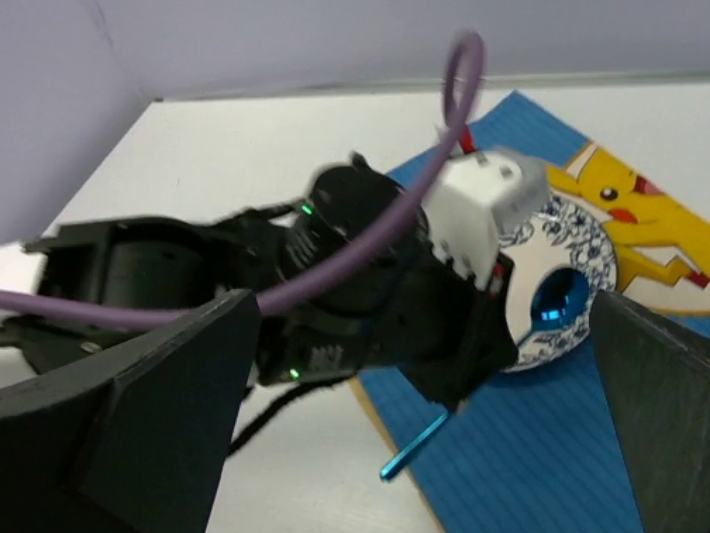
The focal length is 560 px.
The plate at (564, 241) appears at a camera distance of 56.1 centimetres.
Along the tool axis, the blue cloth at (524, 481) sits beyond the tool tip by 4.8 centimetres.
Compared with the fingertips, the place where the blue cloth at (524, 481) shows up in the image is lower.
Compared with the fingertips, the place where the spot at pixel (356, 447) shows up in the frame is lower.
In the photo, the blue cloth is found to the right of the gripper.
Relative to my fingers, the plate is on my right.
